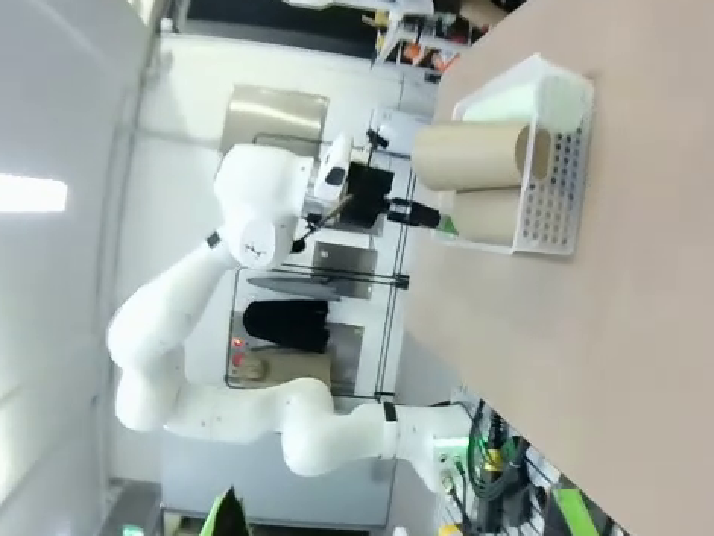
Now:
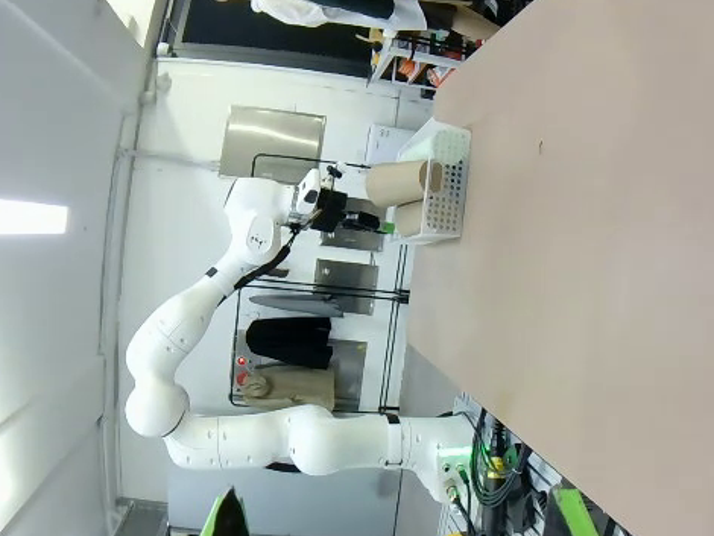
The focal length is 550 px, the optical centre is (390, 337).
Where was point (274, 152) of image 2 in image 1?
[275, 132]
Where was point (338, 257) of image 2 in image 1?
[336, 240]
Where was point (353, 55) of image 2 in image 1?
[357, 38]
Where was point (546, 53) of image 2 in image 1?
[558, 38]
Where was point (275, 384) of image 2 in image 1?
[271, 367]
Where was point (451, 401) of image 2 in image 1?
[449, 391]
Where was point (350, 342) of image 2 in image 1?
[347, 326]
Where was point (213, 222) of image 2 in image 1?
[212, 202]
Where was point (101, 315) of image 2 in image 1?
[97, 293]
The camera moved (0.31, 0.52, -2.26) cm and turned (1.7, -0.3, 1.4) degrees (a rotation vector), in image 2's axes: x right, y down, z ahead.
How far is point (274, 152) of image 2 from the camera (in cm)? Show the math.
Same point in image 1: (275, 132)
Lens distortion: too large to triangulate
Depth ~ 403.2 cm
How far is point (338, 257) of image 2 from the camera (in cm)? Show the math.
Same point in image 1: (336, 240)
Lens distortion: small
With the camera's turn undone = (336, 240) rotated by (-1.7, 0.3, -1.4) degrees = (337, 258)
Shift in x = 337 - 338 = -1 px, too small to triangulate
Depth ~ 435.4 cm
